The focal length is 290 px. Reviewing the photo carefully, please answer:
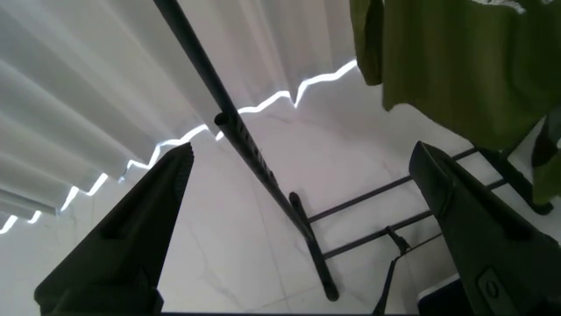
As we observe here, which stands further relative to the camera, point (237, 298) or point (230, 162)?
point (230, 162)

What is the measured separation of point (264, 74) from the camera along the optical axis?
4.144ft

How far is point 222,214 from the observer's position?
46.07 inches

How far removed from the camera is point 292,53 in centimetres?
122.5

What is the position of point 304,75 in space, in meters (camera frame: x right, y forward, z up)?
(0.121, 1.354, 0.394)

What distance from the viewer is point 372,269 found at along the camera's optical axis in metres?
0.930

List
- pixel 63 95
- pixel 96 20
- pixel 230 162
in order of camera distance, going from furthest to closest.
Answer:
pixel 230 162
pixel 63 95
pixel 96 20

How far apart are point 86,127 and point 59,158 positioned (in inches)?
8.35

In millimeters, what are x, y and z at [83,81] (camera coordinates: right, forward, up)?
(-702, 1019, 277)

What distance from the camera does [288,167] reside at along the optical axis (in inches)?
47.41

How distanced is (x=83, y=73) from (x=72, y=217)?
75.0 cm

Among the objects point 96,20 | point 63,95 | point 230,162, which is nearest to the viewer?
point 96,20

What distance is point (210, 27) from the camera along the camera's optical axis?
101.6 centimetres

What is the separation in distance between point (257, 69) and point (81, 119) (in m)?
0.728

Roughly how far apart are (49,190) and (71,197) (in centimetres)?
10.0

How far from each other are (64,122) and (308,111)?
998 millimetres

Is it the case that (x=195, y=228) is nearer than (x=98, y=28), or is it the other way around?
(x=98, y=28)

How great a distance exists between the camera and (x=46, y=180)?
1.278 m

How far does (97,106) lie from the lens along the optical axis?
3.633 ft

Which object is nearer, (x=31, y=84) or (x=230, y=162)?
(x=31, y=84)

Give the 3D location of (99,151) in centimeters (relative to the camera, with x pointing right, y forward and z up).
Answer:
(-80.0, 126.7, 3.1)

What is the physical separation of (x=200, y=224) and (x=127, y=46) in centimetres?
70.6

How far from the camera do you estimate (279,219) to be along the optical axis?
1.097 meters
